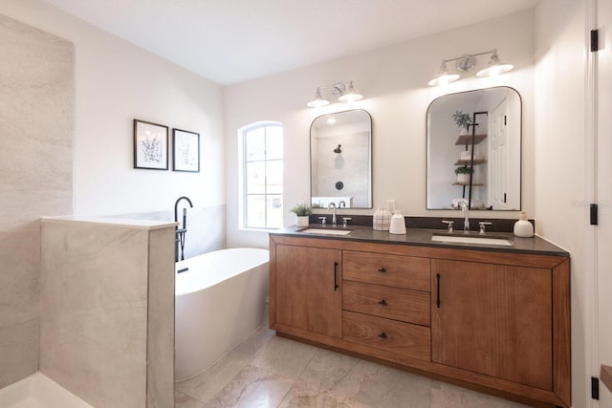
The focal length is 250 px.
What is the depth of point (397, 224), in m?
2.066
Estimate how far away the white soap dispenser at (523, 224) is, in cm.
184.8
